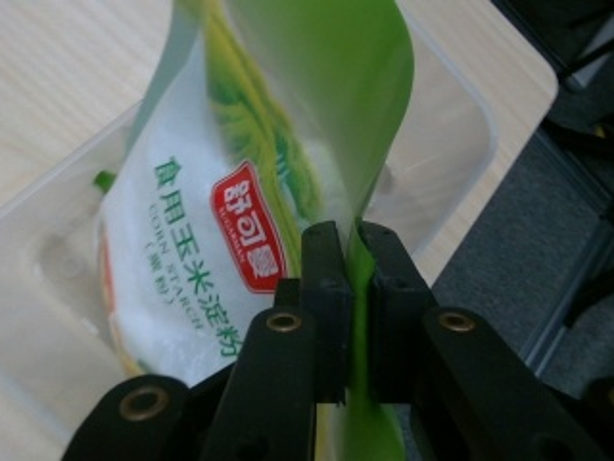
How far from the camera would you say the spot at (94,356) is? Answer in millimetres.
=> Roughly 232 mm from the viewpoint.
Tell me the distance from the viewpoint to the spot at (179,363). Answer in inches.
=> The camera is 6.2 in from the spot at (179,363).
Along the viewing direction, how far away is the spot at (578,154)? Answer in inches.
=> About 46.3 in from the camera.
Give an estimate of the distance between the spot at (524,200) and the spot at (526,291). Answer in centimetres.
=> It's about 23.9 cm.
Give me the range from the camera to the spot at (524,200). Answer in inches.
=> 43.7 in from the camera.
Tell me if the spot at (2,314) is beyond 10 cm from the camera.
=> Yes
